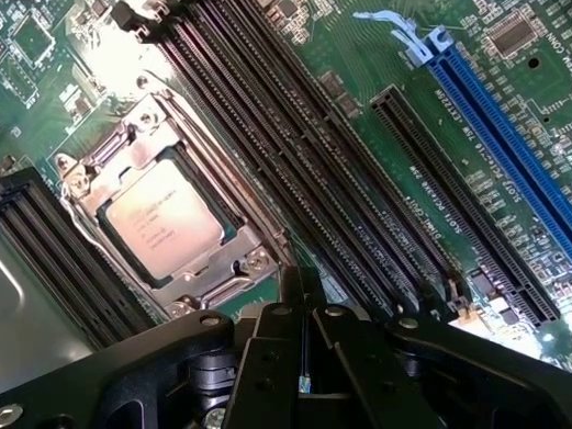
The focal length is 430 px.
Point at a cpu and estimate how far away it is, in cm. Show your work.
Pixel: (166, 223)
Edge pixels: (133, 183), (192, 261)
Apparent size = √((192 - 133)² + (261 - 183)²) = 98 px
Real size ≈ 3.9 cm
Distance from the camera = focal length · real size / apparent size = 430 · 3.9 / 98 = 17.1 cm
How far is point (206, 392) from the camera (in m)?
0.104
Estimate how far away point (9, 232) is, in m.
0.206
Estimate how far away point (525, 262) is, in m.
0.141
